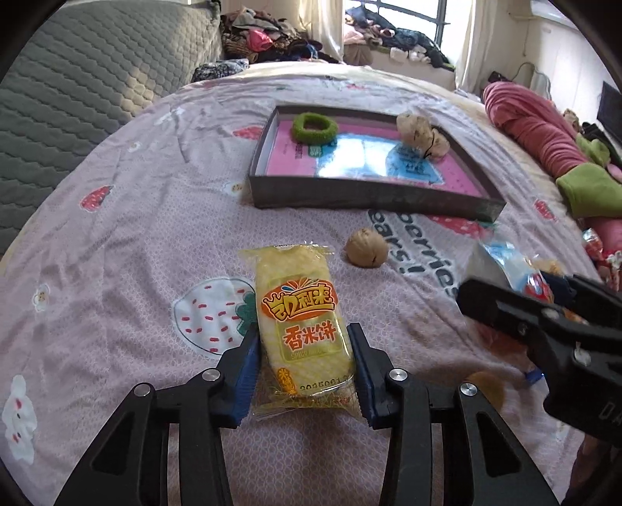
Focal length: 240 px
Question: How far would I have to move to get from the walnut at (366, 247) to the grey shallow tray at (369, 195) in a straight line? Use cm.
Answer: Roughly 7.5 cm in a straight line.

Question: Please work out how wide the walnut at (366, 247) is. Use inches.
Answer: It's about 1.3 in across.

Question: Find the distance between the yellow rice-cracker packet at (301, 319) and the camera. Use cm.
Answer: 10.8 cm.

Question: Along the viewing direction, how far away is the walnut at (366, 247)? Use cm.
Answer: Depth: 17.4 cm.

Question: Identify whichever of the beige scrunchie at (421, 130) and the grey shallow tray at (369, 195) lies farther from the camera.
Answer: The beige scrunchie is deeper.

